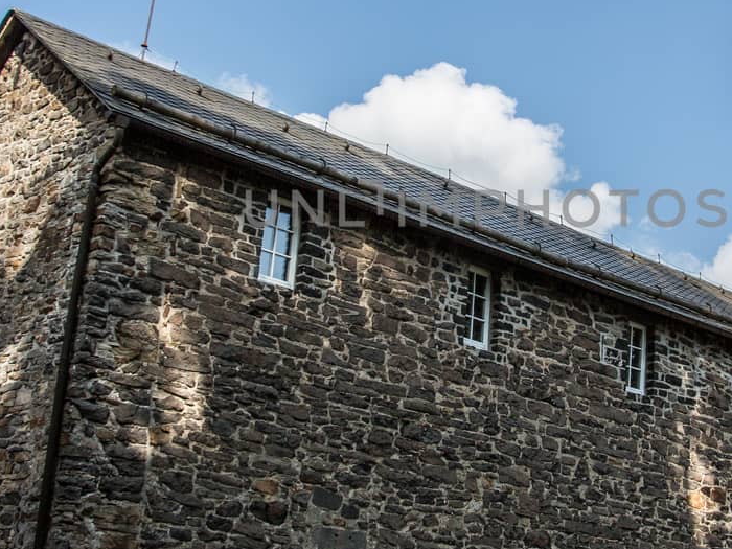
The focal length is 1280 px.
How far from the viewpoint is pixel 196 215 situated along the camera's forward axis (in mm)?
10532

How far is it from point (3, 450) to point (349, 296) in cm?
305

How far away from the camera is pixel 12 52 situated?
12564mm

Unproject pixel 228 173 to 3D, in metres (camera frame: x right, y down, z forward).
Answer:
(-1.14, -0.85, 10.81)

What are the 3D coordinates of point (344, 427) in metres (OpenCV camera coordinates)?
(-0.17, 1.28, 10.95)

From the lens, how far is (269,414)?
1051 centimetres

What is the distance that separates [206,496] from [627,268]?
7230 mm

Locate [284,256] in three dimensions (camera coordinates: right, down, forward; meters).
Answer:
(-0.68, -0.16, 11.01)

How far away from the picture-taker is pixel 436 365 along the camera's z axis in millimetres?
11749

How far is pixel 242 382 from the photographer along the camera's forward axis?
10.4 metres

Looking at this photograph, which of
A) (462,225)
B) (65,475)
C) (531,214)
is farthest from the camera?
(531,214)

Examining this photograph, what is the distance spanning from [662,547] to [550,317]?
2.72m

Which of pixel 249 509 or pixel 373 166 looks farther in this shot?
pixel 373 166

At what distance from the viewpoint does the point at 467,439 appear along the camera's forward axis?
11.8 m

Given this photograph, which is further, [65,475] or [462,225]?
[462,225]

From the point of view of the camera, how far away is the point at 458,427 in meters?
11.8

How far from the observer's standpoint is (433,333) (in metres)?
11.8

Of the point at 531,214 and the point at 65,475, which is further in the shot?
the point at 531,214

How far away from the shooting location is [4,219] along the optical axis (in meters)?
11.7

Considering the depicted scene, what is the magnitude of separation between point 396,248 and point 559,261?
1882 millimetres

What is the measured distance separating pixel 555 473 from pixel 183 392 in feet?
13.5

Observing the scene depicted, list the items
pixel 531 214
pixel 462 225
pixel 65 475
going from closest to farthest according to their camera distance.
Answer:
pixel 65 475, pixel 462 225, pixel 531 214

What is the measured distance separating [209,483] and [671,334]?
6.05 m
